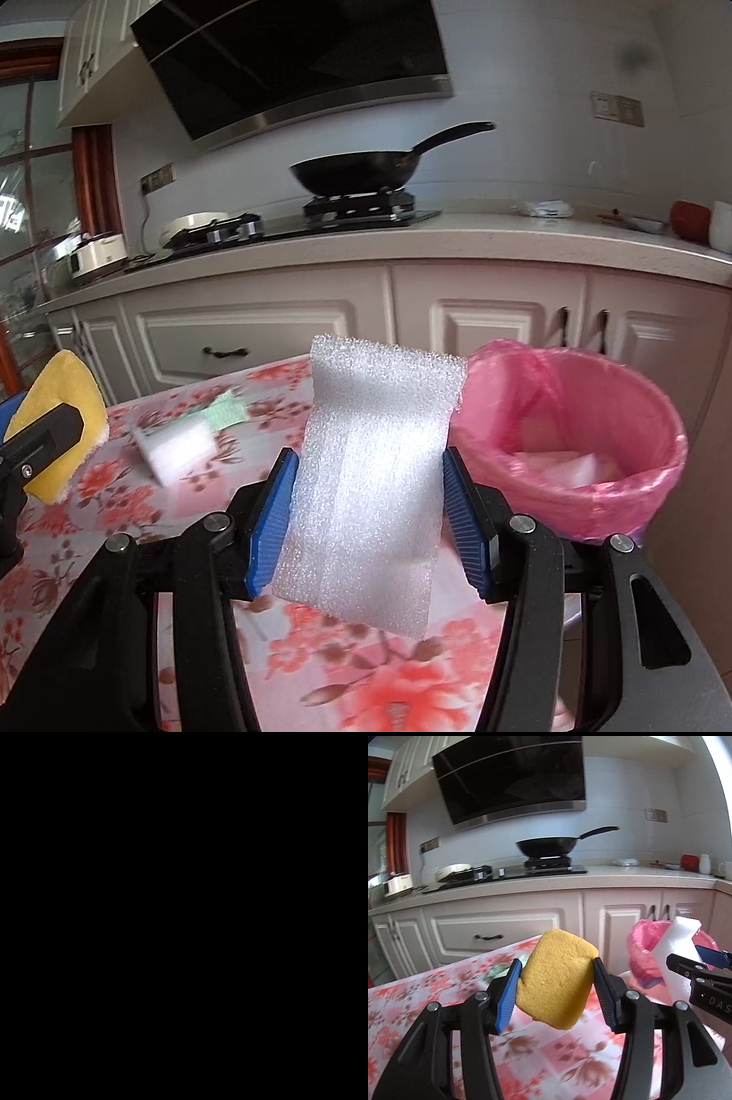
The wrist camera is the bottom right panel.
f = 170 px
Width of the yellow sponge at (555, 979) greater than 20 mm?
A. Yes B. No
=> A. Yes
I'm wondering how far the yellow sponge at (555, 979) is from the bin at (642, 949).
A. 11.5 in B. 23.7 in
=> A. 11.5 in
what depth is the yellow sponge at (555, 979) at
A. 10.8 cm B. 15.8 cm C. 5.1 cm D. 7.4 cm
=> A. 10.8 cm
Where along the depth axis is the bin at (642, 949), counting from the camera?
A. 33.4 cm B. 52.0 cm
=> A. 33.4 cm
